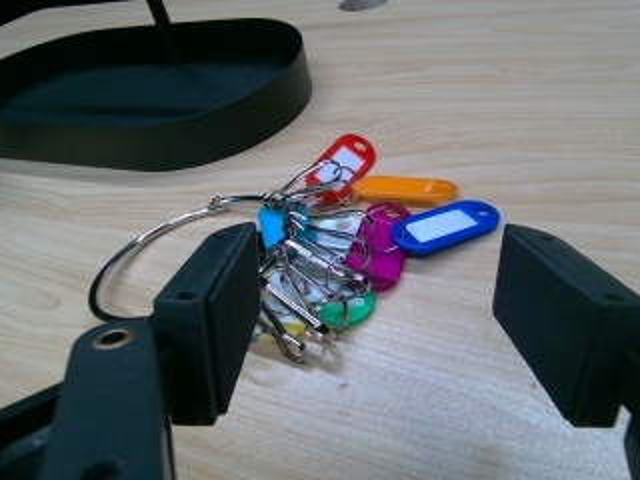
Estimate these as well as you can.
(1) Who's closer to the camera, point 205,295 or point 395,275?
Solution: Point 205,295.
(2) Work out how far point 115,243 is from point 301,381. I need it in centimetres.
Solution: 12.6 centimetres.
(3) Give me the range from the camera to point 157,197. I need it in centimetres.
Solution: 23.9 centimetres.
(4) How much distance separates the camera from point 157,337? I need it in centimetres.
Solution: 7.0 centimetres.
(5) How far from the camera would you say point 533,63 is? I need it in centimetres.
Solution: 26.8 centimetres.
